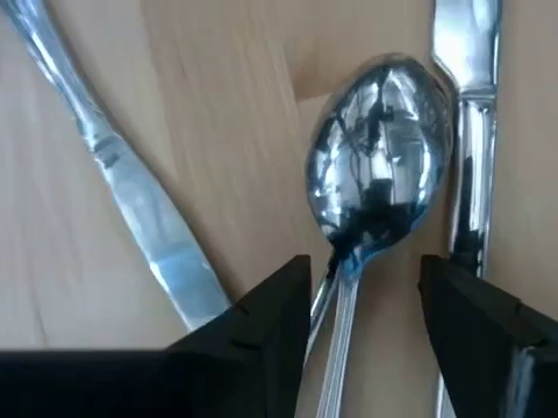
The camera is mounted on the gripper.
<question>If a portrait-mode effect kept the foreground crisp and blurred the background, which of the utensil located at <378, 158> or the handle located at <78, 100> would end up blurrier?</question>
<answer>the handle</answer>
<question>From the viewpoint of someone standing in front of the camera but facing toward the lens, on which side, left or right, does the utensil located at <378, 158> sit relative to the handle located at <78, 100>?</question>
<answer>left</answer>
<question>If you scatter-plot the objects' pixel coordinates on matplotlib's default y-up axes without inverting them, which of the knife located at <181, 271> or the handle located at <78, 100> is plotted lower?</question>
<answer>the handle</answer>
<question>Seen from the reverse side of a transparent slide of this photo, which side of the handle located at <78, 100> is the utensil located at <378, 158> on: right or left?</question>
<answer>left</answer>
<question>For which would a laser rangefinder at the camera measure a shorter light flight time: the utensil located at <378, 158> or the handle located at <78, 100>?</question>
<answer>the utensil</answer>
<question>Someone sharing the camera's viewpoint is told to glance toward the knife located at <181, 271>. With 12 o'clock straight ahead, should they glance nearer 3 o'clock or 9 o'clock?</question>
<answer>9 o'clock</answer>
